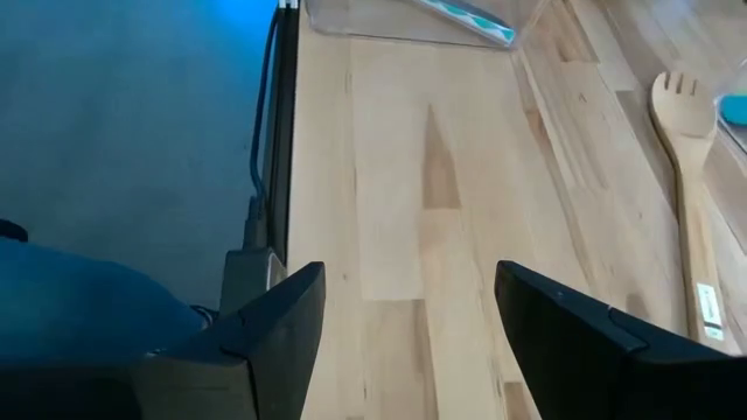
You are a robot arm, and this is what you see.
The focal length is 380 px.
distance from fingertips to the labelled wooden handle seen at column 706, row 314? 27.7 cm.
distance from fingertips to the wooden spoon? 40.0 cm.
